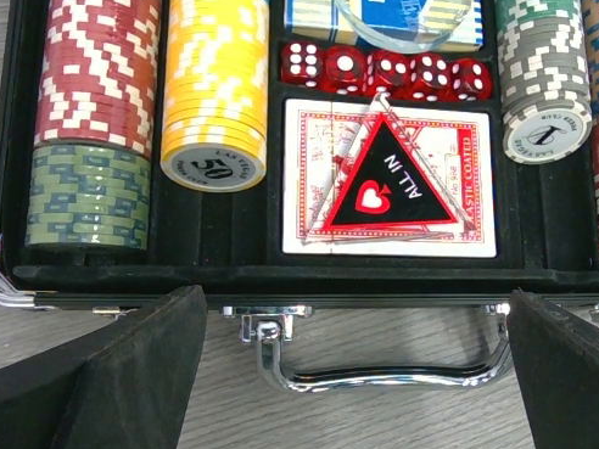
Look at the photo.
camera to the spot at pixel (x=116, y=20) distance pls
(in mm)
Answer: About 202 millimetres.
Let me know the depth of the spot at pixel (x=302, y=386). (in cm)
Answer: About 21.7 centimetres from the camera.
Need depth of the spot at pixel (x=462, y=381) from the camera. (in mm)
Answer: I'd estimate 221 millimetres.
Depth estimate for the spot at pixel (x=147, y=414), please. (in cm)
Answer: About 11.4 centimetres from the camera.
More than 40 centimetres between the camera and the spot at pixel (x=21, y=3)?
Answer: no
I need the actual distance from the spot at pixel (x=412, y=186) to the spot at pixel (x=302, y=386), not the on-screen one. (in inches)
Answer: Around 3.7 inches.
